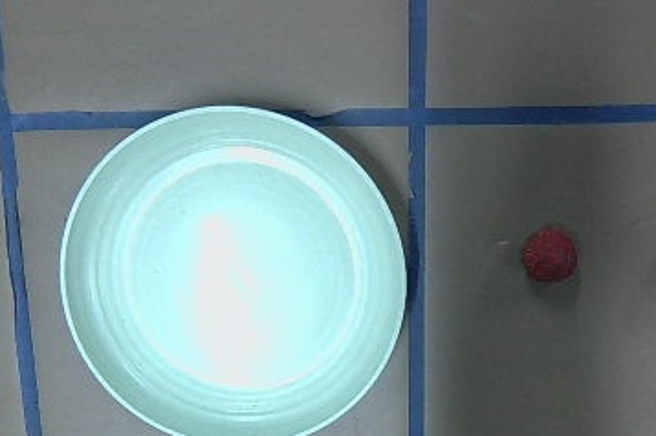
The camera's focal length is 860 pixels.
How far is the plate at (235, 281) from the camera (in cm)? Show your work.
Actual size ~ 19.5 cm
Edge pixels: (61, 277), (405, 277)
Size in pixels = 405 - 61 = 344 px
Distance = focal length * actual size / size in pixels = 860 * 19.5 / 344 = 48.8 cm
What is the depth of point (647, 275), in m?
0.506
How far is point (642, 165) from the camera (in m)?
0.492
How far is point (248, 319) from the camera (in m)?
0.507
